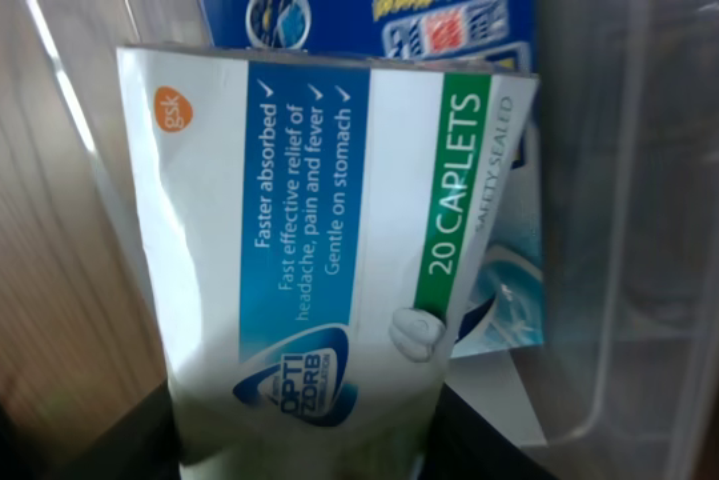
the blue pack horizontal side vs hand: Right
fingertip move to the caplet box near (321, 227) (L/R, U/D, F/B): Right by 0 cm, up by 5 cm, back by 2 cm
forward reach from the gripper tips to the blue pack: 7 cm
